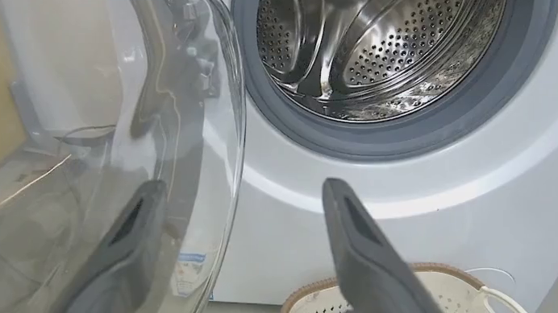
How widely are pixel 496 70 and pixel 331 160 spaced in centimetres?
21.7

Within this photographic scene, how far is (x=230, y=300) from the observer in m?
0.665

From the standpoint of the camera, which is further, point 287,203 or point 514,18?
point 287,203

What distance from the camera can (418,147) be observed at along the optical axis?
1.678 ft

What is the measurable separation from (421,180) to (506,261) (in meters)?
0.193

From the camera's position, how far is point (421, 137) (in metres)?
0.505

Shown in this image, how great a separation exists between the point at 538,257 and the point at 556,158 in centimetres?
17.4

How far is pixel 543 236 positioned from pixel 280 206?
1.205 feet

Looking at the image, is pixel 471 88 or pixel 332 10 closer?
pixel 471 88

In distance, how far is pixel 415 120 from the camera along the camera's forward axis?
20.48 inches

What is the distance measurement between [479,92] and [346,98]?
41.5 cm

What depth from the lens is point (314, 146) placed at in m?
0.520

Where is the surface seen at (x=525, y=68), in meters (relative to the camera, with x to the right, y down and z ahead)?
(0.272, -0.097, 0.452)

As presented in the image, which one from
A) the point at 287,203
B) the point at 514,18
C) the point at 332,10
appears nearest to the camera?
the point at 514,18

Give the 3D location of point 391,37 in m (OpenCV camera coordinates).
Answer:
(0.224, -0.239, 0.816)

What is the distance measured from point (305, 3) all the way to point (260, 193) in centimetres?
43.4

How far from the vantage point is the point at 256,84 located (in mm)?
473

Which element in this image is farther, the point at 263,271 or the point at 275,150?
the point at 263,271

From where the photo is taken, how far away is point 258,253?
59.9 cm

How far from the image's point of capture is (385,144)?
1.692 feet

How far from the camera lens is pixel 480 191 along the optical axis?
0.525 m

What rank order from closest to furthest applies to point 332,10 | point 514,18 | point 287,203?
point 514,18
point 287,203
point 332,10

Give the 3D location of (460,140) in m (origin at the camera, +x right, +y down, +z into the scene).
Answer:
(0.224, -0.019, 0.507)
